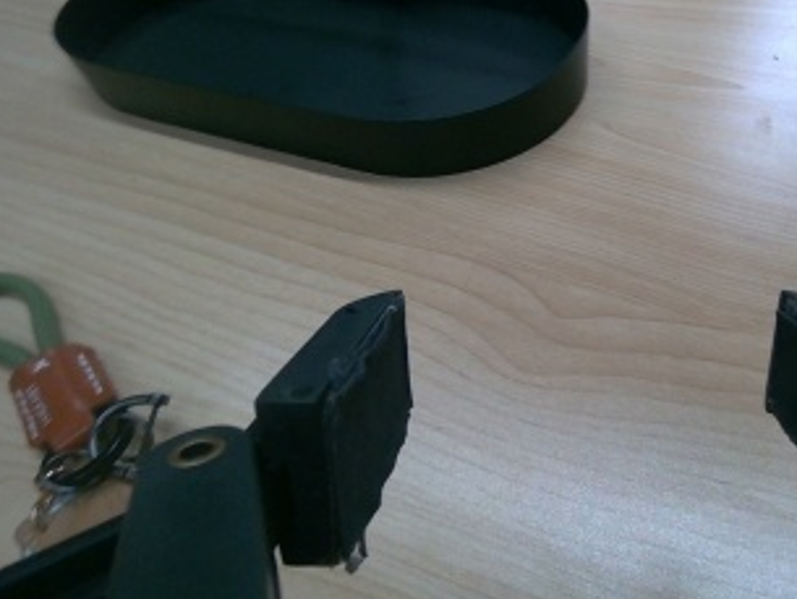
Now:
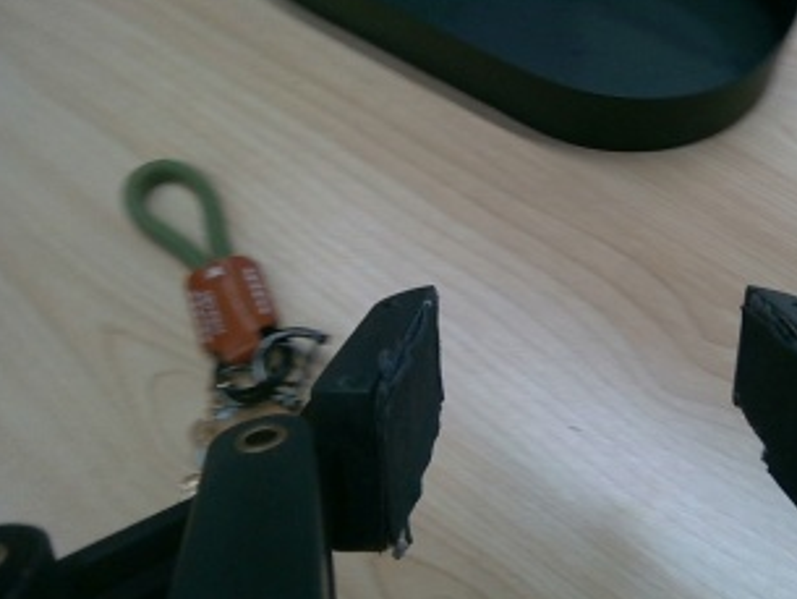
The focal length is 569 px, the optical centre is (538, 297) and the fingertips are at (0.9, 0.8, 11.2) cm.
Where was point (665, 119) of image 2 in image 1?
[489, 131]
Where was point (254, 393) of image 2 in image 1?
[89, 471]
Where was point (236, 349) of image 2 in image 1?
[68, 436]
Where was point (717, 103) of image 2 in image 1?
[534, 104]
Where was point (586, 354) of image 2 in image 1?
[442, 357]
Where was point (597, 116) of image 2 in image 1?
[421, 142]
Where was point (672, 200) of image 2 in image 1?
[508, 203]
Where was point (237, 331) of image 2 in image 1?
[68, 417]
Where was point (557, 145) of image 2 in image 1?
[395, 181]
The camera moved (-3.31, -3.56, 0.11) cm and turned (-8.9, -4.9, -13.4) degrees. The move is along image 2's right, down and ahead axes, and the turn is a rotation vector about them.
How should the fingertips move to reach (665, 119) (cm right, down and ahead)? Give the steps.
In image 1: (489, 131)
Lens distortion: small
Without the rotation = (489, 131) rotated by (8.9, 4.9, 13.4) degrees = (589, 29)
Parallax in y = 29 - 119 = -90 px
Pixels from centre = 29 - 297 = -268 px
Depth = (focal length · move down - pixels from centre · move ahead) / parallax = (569 · (-3.56) - (-268) · 0.11) / (-90) = (-2025.64 - (-29.48)) / (-90) = -1996.16 / (-90) = 22.2 cm
Right of the camera = (x - centre x) · depth / focal length = (665 - 538) · 22.2 / 569 = 5.0 cm
Down from the camera = (y - centre y) · depth / focal length = (119 - 297) · 22.2 / 569 = -6.9 cm
From the fingertips = (right, down, depth) - fingertips = (5.0, -6.9, 22.2) - (0.9, 0.8, 11.2) = (4.1, -7.7, 11.0) cm
Would closing now pinch that exact spot? no
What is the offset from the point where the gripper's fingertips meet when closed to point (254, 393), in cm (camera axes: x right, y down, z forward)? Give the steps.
In image 1: (89, 471)
Lens distortion: small
Without the rotation = (89, 471) rotated by (8.9, 4.9, 13.4) degrees = (155, 278)
Parallax in y = 278 - 393 = -115 px
Pixels from centre = 278 - 297 = -19 px
Depth = (focal length · move down - pixels from centre · move ahead) / parallax = (569 · (-3.56) - (-19) · 0.11) / (-115) = (-2025.64 - (-2.09)) / (-115) = -2023.55 / (-115) = 17.6 cm
Right of the camera = (x - centre x) · depth / focal length = (254 - 538) · 17.6 / 569 = -8.8 cm
Down from the camera = (y - centre y) · depth / focal length = (393 - 297) · 17.6 / 569 = 3.0 cm
From the fingertips = (right, down, depth) - fingertips = (-8.8, 3.0, 17.6) - (0.9, 0.8, 11.2) = (-9.7, 2.2, 6.4) cm
Would closing now pinch that exact spot? no
